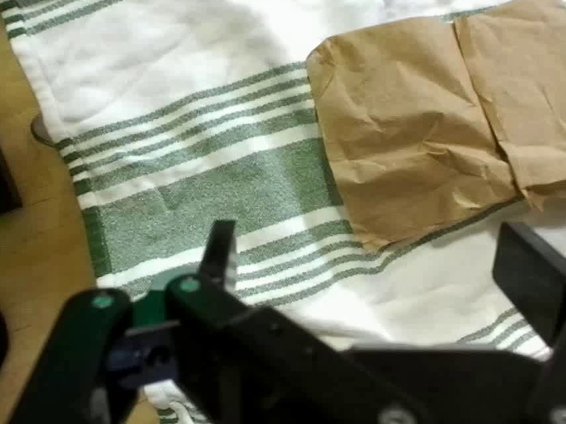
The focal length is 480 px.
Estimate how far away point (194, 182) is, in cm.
37.5
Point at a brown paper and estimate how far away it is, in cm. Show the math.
Location: (420, 171)
Endpoints: (370, 27), (441, 227)
Size in the image = √((441 − 370)² + (227 − 27)²) = 212 px
True size ≈ 15.7 cm
Depth = focal length × true size / size in the image = 480 × 15.7 / 212 = 35.5 cm
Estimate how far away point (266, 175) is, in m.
0.373
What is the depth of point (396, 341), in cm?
39.0
